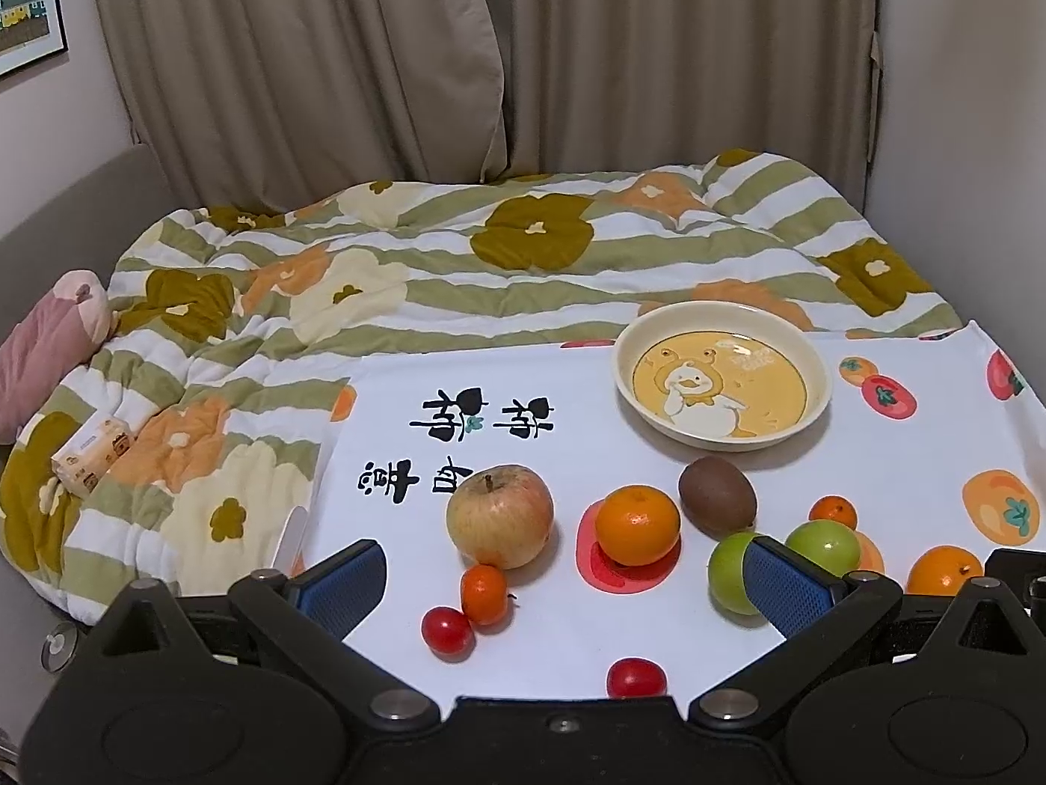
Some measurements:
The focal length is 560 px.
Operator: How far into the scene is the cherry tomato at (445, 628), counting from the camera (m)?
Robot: 0.328 meters
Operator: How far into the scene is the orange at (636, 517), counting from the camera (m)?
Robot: 0.361 meters
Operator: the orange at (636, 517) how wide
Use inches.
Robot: 2.2 inches
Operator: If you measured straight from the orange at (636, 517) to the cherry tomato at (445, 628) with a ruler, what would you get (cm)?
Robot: 14.4 centimeters
